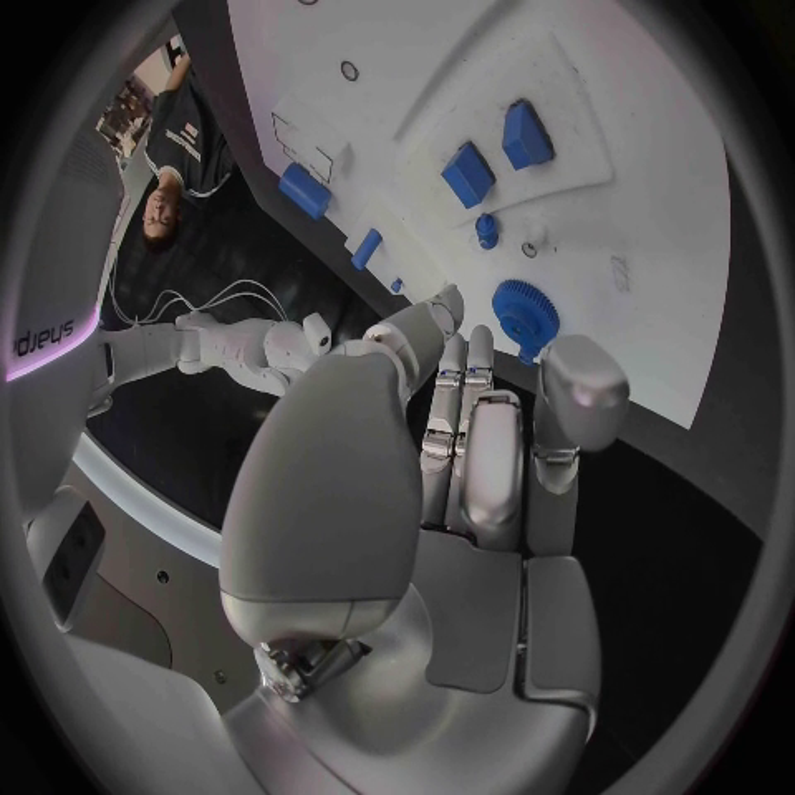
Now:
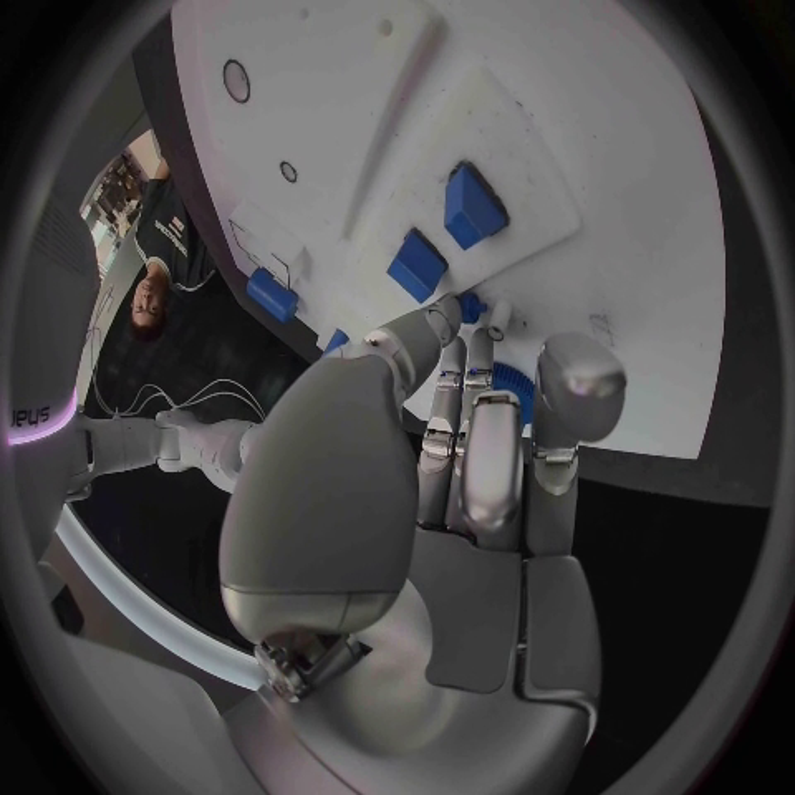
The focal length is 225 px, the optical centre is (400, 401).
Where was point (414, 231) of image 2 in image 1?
[470, 144]
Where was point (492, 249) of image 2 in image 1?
[538, 176]
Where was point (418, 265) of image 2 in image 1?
[470, 174]
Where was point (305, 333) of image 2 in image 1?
[333, 234]
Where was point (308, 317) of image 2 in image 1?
[340, 216]
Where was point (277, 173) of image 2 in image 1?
[336, 70]
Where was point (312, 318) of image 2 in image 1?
[343, 218]
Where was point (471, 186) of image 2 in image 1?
[527, 120]
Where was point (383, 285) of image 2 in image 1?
[428, 190]
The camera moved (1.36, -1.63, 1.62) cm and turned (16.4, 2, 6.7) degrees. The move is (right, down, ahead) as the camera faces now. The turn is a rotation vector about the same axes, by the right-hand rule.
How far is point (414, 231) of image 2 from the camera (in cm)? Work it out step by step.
Same point in image 1: (470, 144)
Lens distortion: too large to triangulate
Estimated depth: about 8.7 cm
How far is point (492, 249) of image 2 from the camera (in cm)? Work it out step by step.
Same point in image 1: (538, 176)
Lens distortion: too large to triangulate
Estimated depth: about 7.5 cm
